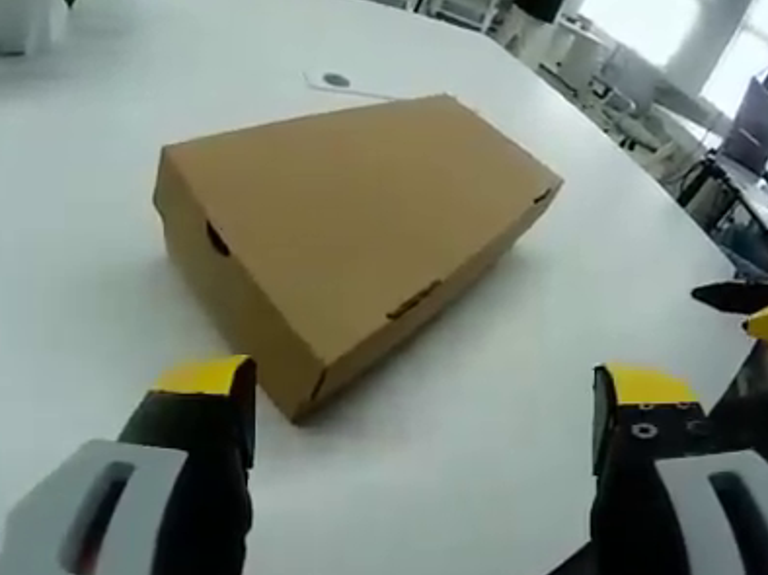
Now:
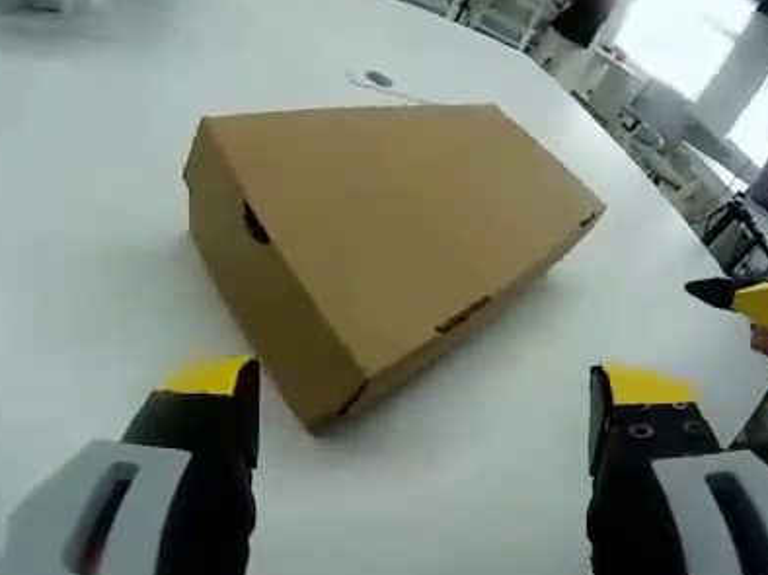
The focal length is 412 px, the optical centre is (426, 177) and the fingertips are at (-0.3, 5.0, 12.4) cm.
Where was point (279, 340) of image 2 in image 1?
[254, 339]
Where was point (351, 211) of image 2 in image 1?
[305, 216]
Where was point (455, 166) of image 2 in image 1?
[405, 161]
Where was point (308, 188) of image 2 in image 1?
[264, 199]
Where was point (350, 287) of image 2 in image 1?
[307, 284]
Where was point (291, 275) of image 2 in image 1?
[252, 282]
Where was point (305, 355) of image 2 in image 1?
[275, 352]
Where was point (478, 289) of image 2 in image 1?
[429, 275]
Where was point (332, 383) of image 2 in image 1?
[301, 375]
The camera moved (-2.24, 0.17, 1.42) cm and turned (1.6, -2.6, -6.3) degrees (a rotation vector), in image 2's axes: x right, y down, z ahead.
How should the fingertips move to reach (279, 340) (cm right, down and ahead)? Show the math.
Same point in image 1: (254, 339)
Lens distortion: too large to triangulate
Depth ≈ 17.5 cm
Right of the camera ≈ -6.9 cm
Down from the camera ≈ 7.7 cm
From the fingertips = (right, down, depth) − fingertips = (-6.9, 7.7, 17.5) − (-0.3, 5.0, 12.4) = (-6.6, 2.7, 5.1) cm
Between the fingers? no
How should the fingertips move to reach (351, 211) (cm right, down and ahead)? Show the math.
Same point in image 1: (305, 216)
Lens distortion: too large to triangulate
Depth ≈ 19.6 cm
Right of the camera = (x − centre x) × depth / focal length = (351 − 426) × 19.6 / 412 = -3.6 cm
Down from the camera = (y − centre y) × depth / focal length = (211 − 177) × 19.6 / 412 = 1.6 cm
From the fingertips = (right, down, depth) − fingertips = (-3.6, 1.6, 19.6) − (-0.3, 5.0, 12.4) = (-3.3, -3.4, 7.2) cm
Between the fingers? no
